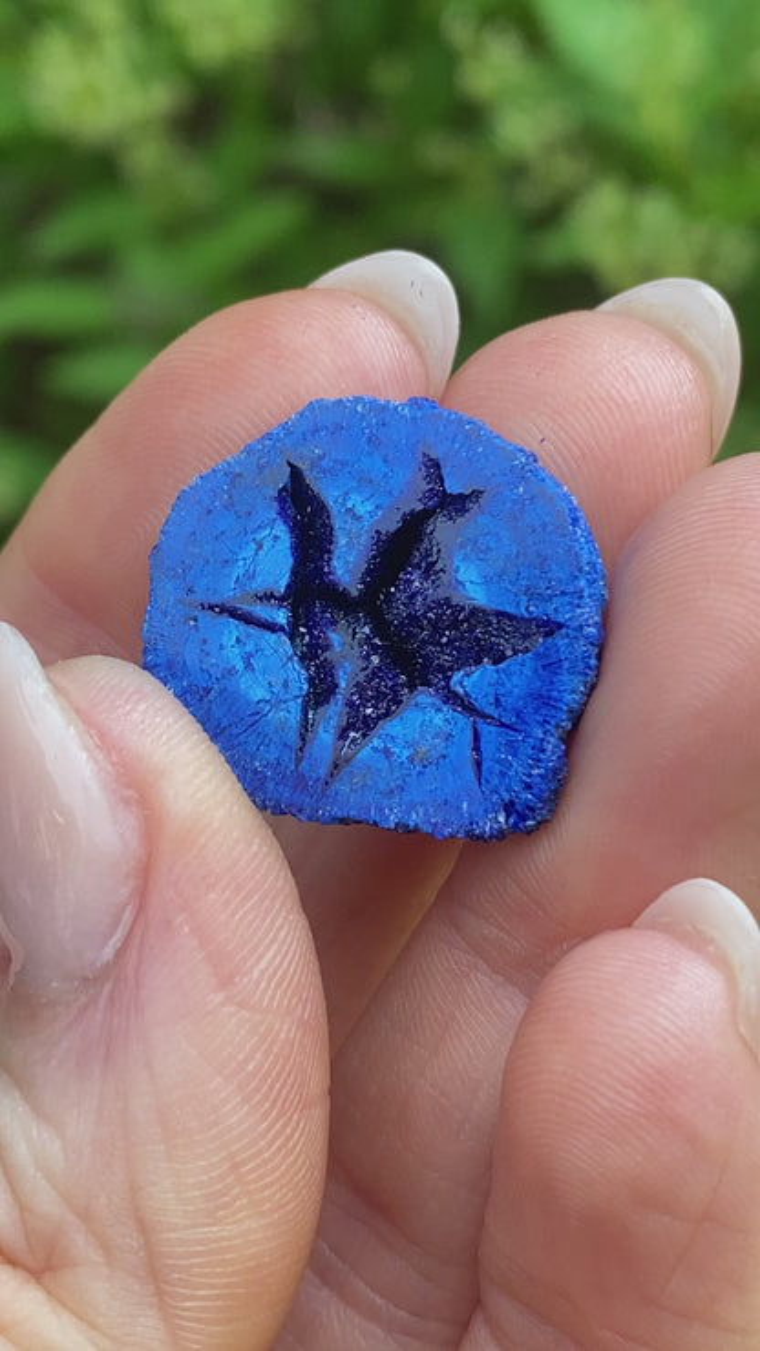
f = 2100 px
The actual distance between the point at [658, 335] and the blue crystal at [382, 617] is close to 2.4 centimetres.
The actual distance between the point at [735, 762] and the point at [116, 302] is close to 7.4 centimetres.
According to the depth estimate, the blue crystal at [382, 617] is 11.2 centimetres from the camera.
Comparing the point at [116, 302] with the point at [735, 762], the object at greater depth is the point at [116, 302].
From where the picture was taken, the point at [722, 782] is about 10.3 centimetres away.
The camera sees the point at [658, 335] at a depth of 12.0 centimetres.
